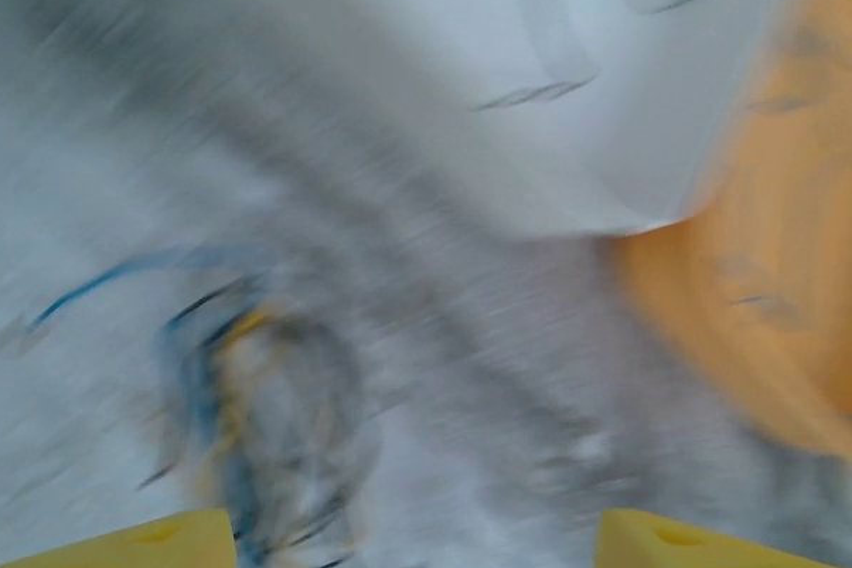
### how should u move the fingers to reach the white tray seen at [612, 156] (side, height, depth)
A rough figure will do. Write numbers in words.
Ten centimetres to the right, then three centimetres up, then twenty-three centimetres forward.

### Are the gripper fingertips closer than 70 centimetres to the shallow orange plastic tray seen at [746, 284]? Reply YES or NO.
YES.

